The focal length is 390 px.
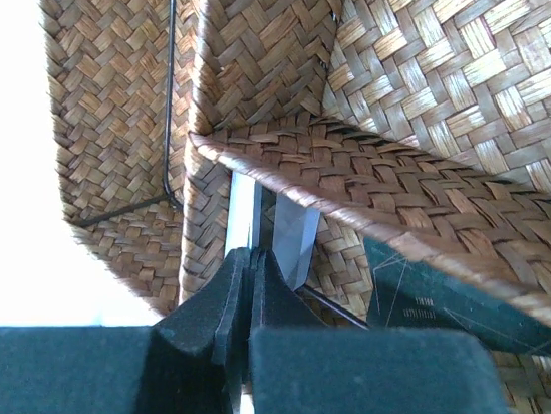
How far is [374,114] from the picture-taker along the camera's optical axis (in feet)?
0.54

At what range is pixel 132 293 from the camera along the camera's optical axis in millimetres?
204

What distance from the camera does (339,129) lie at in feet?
0.53

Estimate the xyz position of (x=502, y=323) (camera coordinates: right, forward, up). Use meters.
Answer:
(0.090, 0.156, -0.046)

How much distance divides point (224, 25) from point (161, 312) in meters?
0.14

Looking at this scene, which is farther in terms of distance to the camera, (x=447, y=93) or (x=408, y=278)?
(x=408, y=278)

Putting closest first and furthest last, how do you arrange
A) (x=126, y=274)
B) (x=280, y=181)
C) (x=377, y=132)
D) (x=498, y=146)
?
(x=280, y=181) < (x=498, y=146) < (x=377, y=132) < (x=126, y=274)

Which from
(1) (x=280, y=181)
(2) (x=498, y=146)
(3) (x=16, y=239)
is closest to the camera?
(1) (x=280, y=181)

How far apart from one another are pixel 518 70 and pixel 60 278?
1.519 feet

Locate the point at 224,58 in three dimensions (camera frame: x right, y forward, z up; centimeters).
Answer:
(-1.6, 12.6, 4.7)

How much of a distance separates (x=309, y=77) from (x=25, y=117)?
29.2 cm

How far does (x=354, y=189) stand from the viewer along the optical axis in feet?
0.37

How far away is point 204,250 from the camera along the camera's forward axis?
0.524 feet

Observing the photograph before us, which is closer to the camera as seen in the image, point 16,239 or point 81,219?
point 81,219

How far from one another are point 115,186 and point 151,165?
2.6 cm

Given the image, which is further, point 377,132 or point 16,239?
point 16,239

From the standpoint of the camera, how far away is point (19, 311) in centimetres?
41.5

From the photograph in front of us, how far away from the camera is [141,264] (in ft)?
0.73

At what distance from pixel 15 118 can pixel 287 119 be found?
0.938ft

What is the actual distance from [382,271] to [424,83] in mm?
84

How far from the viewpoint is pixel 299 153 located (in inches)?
5.21

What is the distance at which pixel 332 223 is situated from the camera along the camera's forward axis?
0.20 metres

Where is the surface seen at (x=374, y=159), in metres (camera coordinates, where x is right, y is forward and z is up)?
(0.035, 0.138, 0.017)
